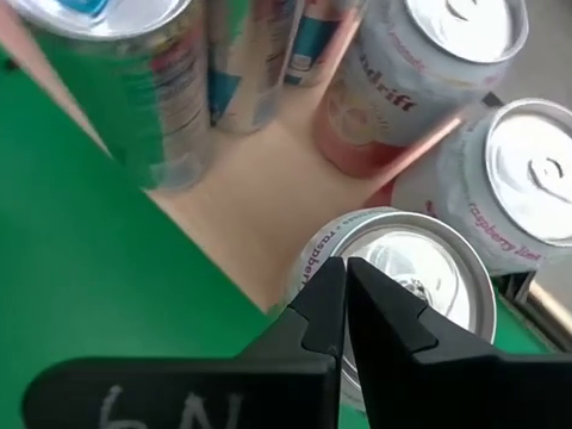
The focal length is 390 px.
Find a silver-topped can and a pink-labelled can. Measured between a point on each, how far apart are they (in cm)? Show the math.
Silver-topped can: at (414, 248), depth ≈ 12.8 cm
Pink-labelled can: at (514, 180), depth ≈ 13.2 cm
Offset across the image ≈ 4.2 cm
Depth offset = 13.2 - 12.8 = 0.4 cm
Distance = sqrt(offset across the image^2 + depth offset^2) = sqrt(4.2^2 + 0.4^2) = 4.2 cm
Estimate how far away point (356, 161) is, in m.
0.227
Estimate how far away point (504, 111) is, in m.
0.138
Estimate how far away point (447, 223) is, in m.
0.142
